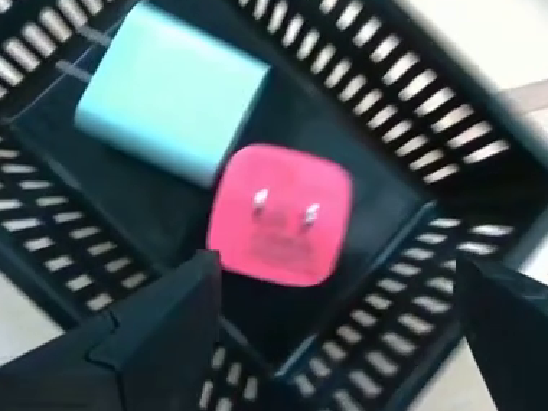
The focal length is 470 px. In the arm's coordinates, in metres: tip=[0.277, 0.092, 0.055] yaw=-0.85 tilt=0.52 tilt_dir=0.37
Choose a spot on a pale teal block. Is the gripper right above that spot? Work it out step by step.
Pale teal block: at (172, 91)
Where the gripper would land: (319, 268)
Gap right in the picture ~ -0.042 m
Gap up in the picture ~ 0.053 m
Picture right, in the arm's axes = (cos(yaw), sin(yaw)) = (cos(-0.85), sin(-0.85)) = (0.660, -0.751)
Picture up, in the arm's axes = (-sin(yaw), cos(yaw)) = (0.751, 0.660)
Move = gap right * picture right + gap up * picture up = -0.042 * (0.660, -0.751) + 0.053 * (0.751, 0.660) = (0.012, 0.067) m
Target = tip + move = (0.277, 0.092) + (0.012, 0.067) = (0.289, 0.159) m
Length of the move = sqrt(0.012**2 + 0.067**2) = 0.068 m
Lined up (within 0.02 m)? 0.068 >= 0.02, so no
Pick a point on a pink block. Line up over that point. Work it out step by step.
Pink block: at (281, 215)
Where the gripper would land: (319, 268)
Gap right in the picture ~ -0.010 m
Gap up in the picture ~ 0.014 m
Picture right, in the arm's axes = (cos(yaw), sin(yaw)) = (cos(-0.85), sin(-0.85)) = (0.660, -0.751)
Picture up, in the arm's axes = (-sin(yaw), cos(yaw)) = (0.751, 0.660)
Move = gap right * picture right + gap up * picture up = -0.010 * (0.660, -0.751) + 0.014 * (0.751, 0.660) = (0.004, 0.017) m
Target = tip + move = (0.277, 0.092) + (0.004, 0.017) = (0.281, 0.109) m
Length of the move = sqrt(0.004**2 + 0.017**2) = 0.017 m
Already lined up (within 0.02 m)? 0.017 < 0.02, so yes
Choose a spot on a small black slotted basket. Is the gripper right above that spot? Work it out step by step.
Small black slotted basket: at (525, 173)
Where the gripper would land: (319, 268)
Gap right in the picture ~ 0.056 m
Gap up in the picture ~ 0.026 m
Picture right, in the arm's axes = (cos(yaw), sin(yaw)) = (cos(-0.85), sin(-0.85)) = (0.660, -0.751)
Picture up, in the arm's axes = (-sin(yaw), cos(yaw)) = (0.751, 0.660)
Move = gap right * picture right + gap up * picture up = 0.056 * (0.660, -0.751) + 0.026 * (0.751, 0.660) = (0.056, -0.025) m
Target = tip + move = (0.277, 0.092) + (0.056, -0.025) = (0.333, 0.067) m
Length of the move = sqrt(0.056**2 + (-0.025)**2) = 0.061 m
Lined up (within 0.02 m)? 0.061 >= 0.02, so no
